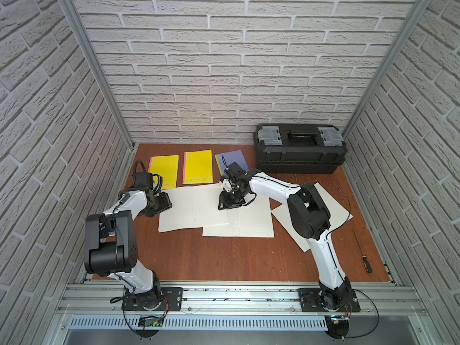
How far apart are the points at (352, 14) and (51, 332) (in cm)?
148.3
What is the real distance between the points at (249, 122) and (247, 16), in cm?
48.7
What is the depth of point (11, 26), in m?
0.554
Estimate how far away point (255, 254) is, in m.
0.860
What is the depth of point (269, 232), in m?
0.908
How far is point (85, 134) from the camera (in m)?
0.863
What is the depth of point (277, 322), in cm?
72.0
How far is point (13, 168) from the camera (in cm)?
56.4
